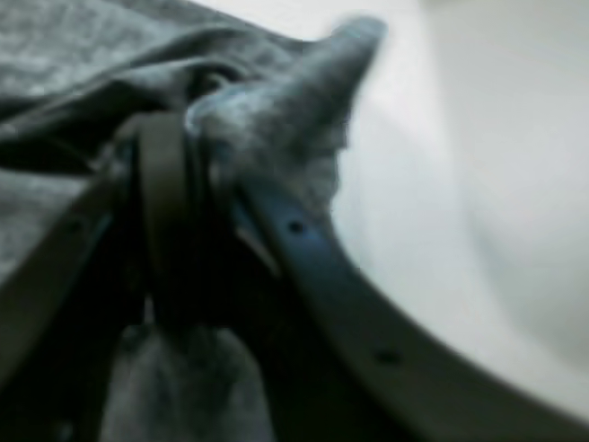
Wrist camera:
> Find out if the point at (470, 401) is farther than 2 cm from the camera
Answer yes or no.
yes
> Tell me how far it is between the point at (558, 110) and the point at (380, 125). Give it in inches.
about 3.2 in
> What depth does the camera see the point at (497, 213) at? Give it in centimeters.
about 20.9 cm
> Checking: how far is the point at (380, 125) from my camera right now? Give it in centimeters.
about 20.6 cm
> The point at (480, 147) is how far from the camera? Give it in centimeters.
about 21.6 cm
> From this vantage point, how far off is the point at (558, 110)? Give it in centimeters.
about 23.3 cm
